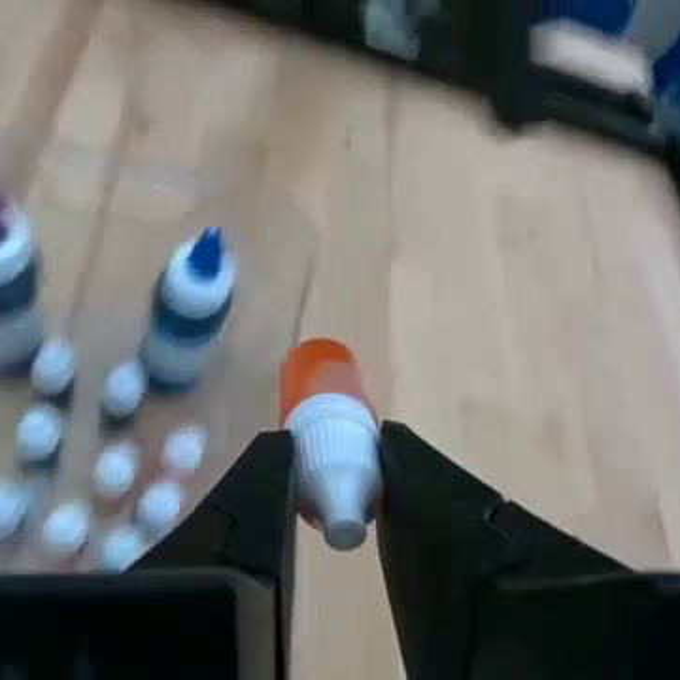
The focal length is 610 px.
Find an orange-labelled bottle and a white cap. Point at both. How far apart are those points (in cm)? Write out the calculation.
Orange-labelled bottle: pixel (327, 414), depth: about 9.4 cm
White cap: pixel (67, 526), depth: about 25.5 cm
Offset across the image: about 11.5 cm
Depth offset = 25.5 - 9.4 = 16.1 cm
Total distance = sqrt(offset across the image^2 + depth offset^2) = sqrt(11.5^2 + 16.1^2) = 19.8 cm
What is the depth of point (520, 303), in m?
0.435
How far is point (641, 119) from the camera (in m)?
0.597
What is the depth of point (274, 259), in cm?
38.8
